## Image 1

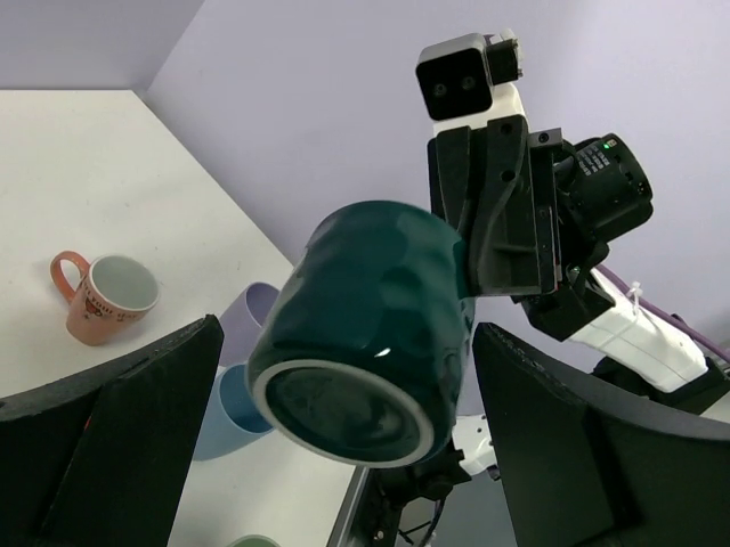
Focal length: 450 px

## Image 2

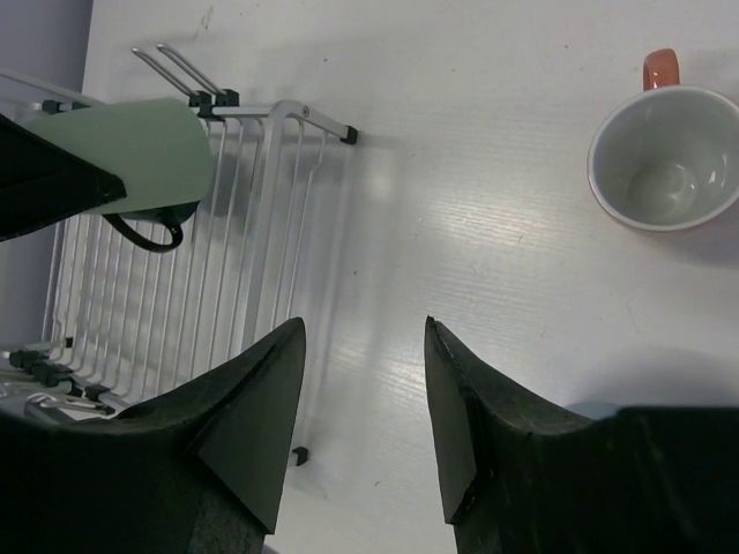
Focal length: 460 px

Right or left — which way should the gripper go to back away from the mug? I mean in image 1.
Right

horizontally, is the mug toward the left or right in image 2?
Right

